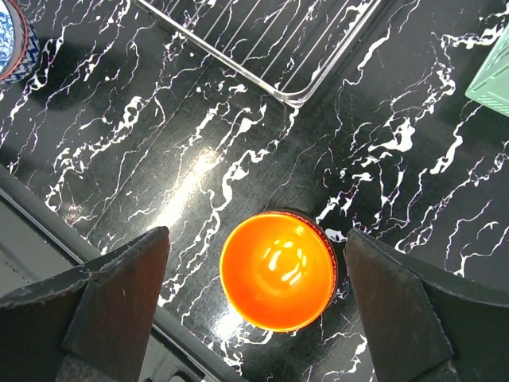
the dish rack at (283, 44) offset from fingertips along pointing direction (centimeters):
31.5
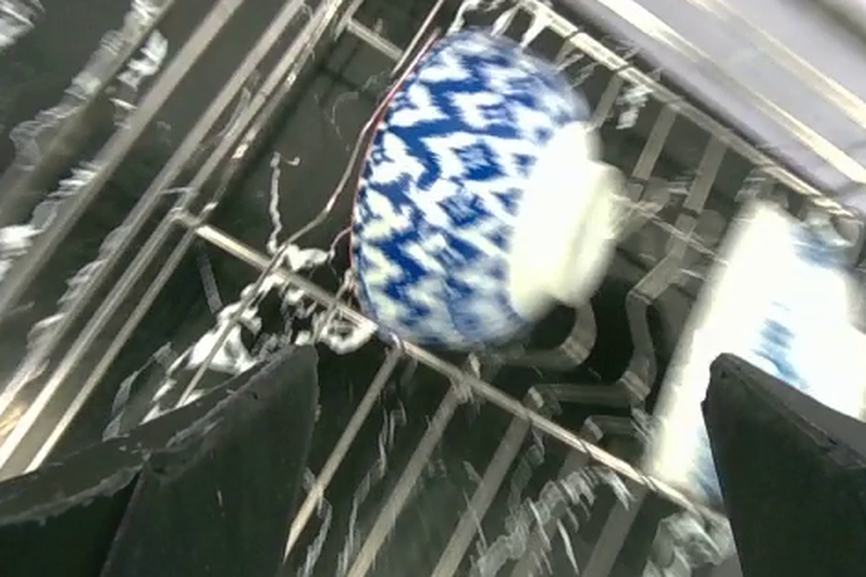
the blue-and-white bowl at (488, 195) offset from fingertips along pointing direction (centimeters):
7.9
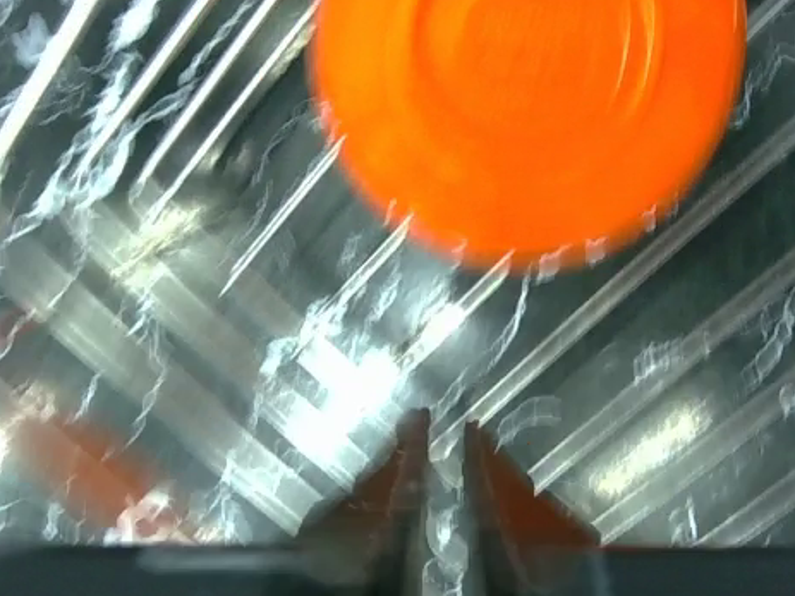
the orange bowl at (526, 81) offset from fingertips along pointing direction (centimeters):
4.9
